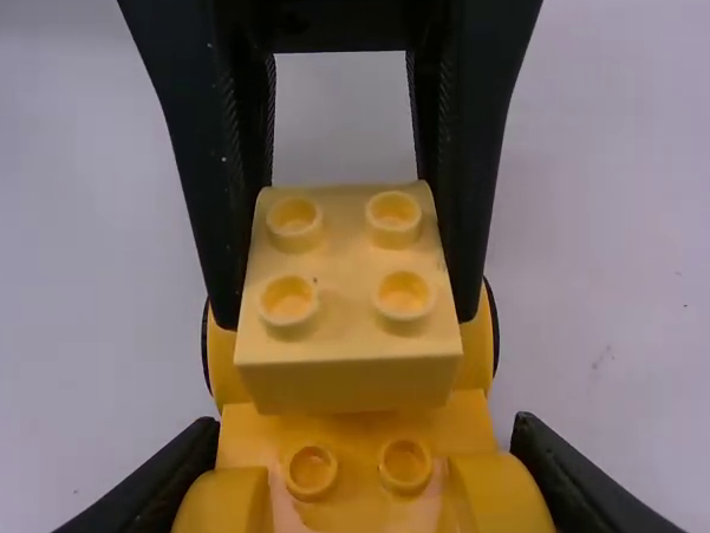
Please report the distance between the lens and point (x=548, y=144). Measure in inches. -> 6.9 inches.
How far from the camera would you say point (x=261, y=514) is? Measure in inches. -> 2.9 inches.
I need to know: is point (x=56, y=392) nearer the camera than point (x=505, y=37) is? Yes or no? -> No.
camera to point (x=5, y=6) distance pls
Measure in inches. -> 10.8 inches.
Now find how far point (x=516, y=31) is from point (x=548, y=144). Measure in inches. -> 4.7 inches.
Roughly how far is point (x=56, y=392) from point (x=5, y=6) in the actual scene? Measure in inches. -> 10.8 inches.
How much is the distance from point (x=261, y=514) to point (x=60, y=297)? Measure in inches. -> 4.0 inches.
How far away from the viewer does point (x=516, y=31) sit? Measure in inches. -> 2.6 inches.
